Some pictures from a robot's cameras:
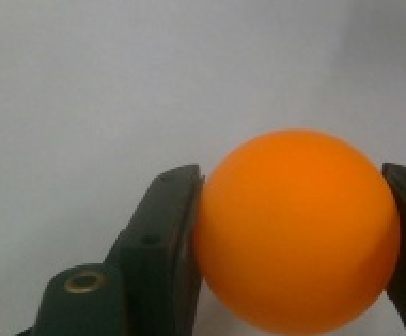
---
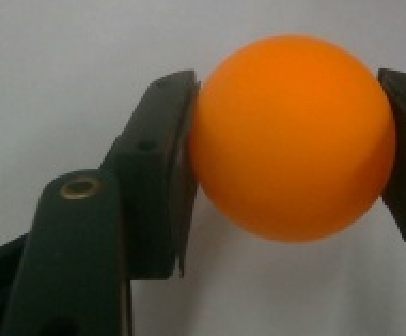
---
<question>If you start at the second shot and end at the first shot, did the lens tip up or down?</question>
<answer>Up</answer>
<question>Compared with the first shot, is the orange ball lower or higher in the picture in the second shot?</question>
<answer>Higher</answer>
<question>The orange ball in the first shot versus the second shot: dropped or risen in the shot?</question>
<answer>Dropped</answer>
